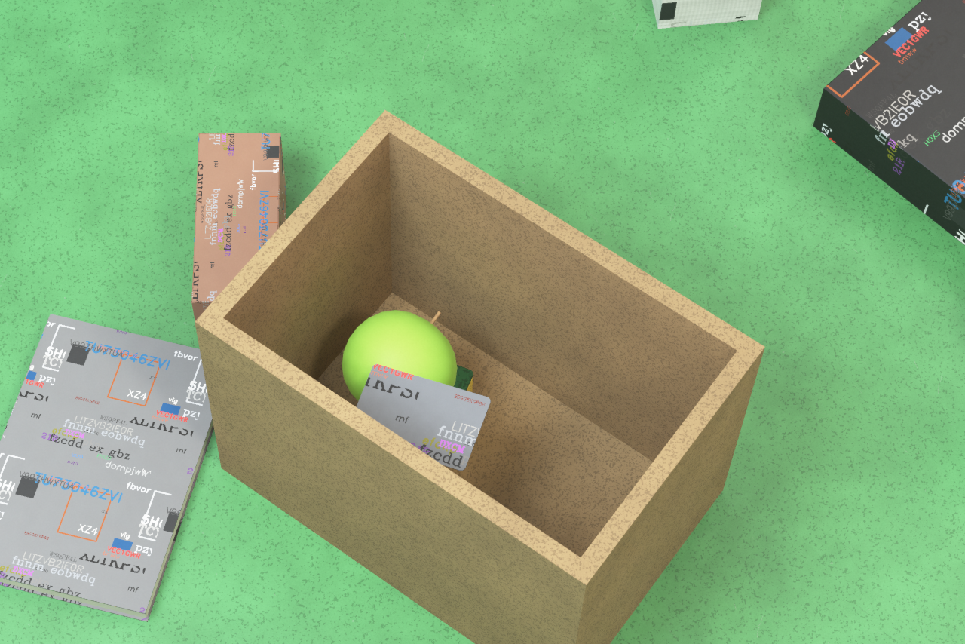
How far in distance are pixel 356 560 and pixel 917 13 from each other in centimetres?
61.8

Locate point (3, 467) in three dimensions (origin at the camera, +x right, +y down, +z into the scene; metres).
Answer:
(-0.339, 0.103, 1.582)

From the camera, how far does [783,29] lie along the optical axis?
70.93 inches

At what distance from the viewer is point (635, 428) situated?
5.214 ft

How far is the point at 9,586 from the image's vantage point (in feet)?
5.10

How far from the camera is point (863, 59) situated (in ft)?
5.66

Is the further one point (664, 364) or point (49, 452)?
point (49, 452)

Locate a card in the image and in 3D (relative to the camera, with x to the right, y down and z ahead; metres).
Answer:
(426, 413), at (-0.038, 0.061, 1.497)

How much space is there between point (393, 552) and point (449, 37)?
18.77 inches

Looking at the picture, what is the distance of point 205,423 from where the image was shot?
1602mm

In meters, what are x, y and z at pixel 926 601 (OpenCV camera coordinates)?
(0.311, 0.196, 1.569)

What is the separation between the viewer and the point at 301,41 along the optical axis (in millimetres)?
1784

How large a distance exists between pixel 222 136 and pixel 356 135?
13.8 cm

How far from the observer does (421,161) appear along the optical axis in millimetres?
1486

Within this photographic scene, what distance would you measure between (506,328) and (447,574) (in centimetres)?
20.8

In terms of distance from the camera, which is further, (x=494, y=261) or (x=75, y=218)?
(x=75, y=218)

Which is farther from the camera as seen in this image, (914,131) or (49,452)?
(914,131)

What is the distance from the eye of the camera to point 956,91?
1.71m
